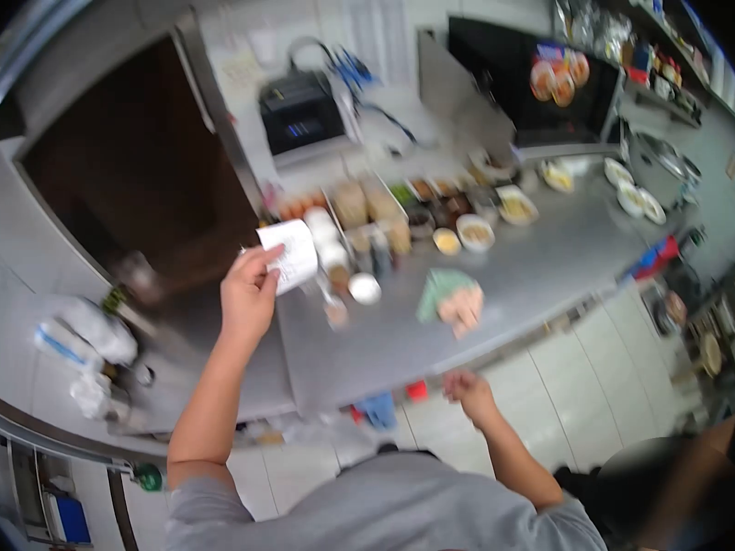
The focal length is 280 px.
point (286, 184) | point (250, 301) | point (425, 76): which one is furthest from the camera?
point (286, 184)

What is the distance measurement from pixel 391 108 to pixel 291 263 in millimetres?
613

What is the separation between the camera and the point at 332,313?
713mm

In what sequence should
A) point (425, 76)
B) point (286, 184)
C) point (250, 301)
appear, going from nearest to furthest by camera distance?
point (250, 301) → point (425, 76) → point (286, 184)

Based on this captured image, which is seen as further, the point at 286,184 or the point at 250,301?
the point at 286,184

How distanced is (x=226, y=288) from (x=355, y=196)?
18.60 inches

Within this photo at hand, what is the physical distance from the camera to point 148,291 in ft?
2.729

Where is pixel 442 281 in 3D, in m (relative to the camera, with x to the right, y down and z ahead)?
(0.200, 0.016, 0.737)

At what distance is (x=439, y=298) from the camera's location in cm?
71.3

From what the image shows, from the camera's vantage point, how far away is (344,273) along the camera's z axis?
0.735 meters

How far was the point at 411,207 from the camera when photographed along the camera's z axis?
2.718ft

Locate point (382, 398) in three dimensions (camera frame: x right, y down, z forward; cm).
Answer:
(4.0, 31.3, 66.9)

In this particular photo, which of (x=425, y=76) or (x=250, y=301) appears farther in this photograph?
(x=425, y=76)

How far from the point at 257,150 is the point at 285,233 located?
0.464m

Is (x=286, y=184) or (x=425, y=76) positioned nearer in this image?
(x=425, y=76)

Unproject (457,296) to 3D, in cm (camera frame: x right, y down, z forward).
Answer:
(23.2, 5.4, 70.4)

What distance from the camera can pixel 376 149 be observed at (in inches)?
31.72

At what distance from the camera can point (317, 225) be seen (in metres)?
0.835

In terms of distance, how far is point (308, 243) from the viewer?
0.393 metres

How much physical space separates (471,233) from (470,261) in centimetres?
8.4

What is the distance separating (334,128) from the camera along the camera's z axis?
19.47 inches

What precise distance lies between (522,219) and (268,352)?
89.3 centimetres

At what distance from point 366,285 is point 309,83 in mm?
511
